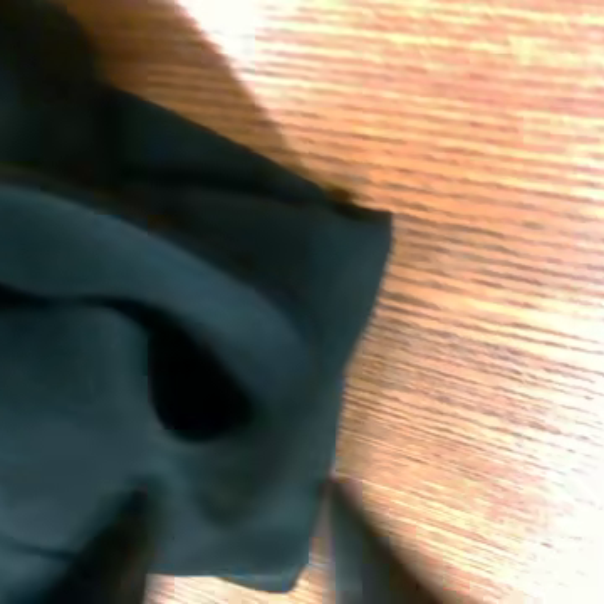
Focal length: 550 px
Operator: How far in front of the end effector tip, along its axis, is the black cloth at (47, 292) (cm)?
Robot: 5.2
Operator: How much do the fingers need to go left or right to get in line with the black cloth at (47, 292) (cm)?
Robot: left 5.0
